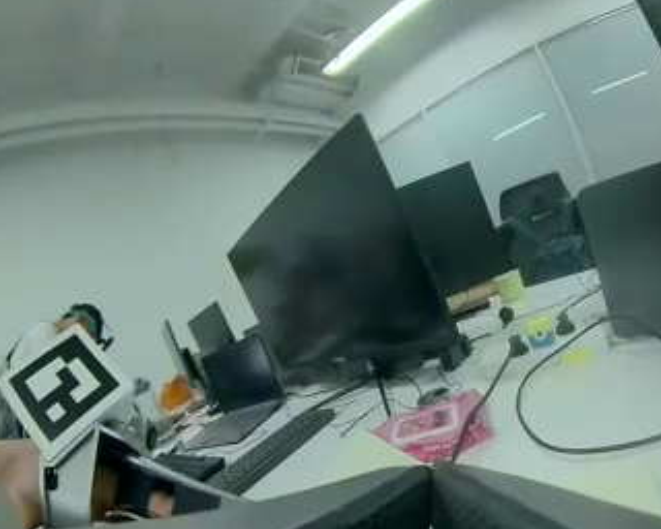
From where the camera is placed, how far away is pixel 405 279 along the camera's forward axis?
1.510ft

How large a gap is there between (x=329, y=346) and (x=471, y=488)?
621 mm

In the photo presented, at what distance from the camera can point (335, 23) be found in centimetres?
303.4

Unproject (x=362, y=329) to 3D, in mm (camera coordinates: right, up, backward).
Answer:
(56, -119, -574)

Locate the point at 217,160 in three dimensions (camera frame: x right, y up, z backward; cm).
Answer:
(-117.7, 106.6, -330.6)

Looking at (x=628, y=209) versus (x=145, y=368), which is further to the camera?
(x=145, y=368)

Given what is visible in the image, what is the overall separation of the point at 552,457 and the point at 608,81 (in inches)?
122.86

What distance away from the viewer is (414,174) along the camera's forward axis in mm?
3322

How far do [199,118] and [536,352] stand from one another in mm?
3282

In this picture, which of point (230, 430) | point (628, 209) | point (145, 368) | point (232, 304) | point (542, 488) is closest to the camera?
point (542, 488)

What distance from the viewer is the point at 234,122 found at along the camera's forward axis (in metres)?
3.139

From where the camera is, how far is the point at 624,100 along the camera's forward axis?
174.3 centimetres

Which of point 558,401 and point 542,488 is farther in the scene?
point 558,401

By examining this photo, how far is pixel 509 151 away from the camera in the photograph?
8.363 ft

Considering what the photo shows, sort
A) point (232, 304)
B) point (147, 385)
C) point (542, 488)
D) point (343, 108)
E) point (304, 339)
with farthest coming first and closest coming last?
point (343, 108), point (232, 304), point (147, 385), point (304, 339), point (542, 488)

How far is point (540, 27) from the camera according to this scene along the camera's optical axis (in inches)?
83.33

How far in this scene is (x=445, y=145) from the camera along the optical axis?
3.007 meters

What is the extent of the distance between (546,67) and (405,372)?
301.1 centimetres

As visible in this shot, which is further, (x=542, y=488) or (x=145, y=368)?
(x=145, y=368)

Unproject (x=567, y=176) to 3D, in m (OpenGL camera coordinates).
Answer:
(1.984, 0.846, -2.209)

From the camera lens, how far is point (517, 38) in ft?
7.498

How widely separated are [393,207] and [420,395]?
1.152 feet

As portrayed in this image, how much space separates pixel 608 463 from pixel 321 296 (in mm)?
546
